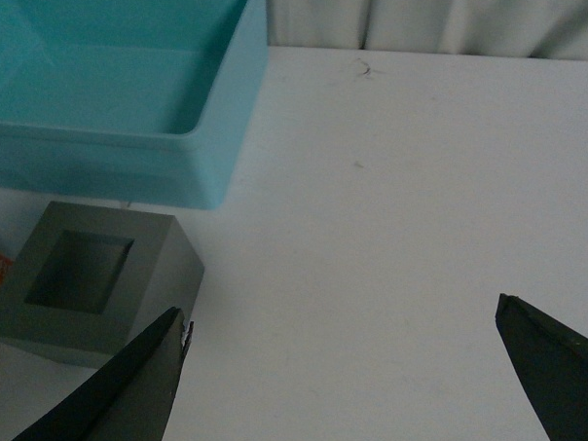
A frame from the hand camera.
Operator: What depth would a depth sensor at the camera report for point <272, 321>? Measure in cm. Format: JSON
Robot: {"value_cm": 29.3}
Operator: What depth would a depth sensor at the camera report for the rectangular-recess cube at <89, 292>? Measure in cm. Format: JSON
Robot: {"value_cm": 23.1}
Operator: What depth would a depth sensor at the camera report for point <196, 344>? Measure in cm. Format: JSON
Robot: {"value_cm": 28.6}
